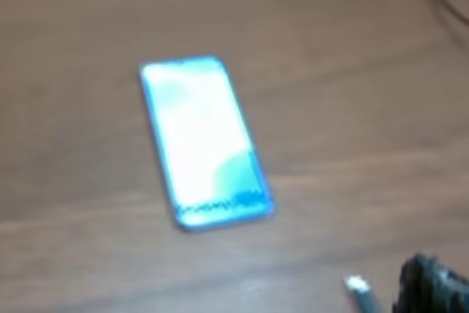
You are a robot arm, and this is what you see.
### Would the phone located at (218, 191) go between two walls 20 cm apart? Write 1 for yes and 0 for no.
1

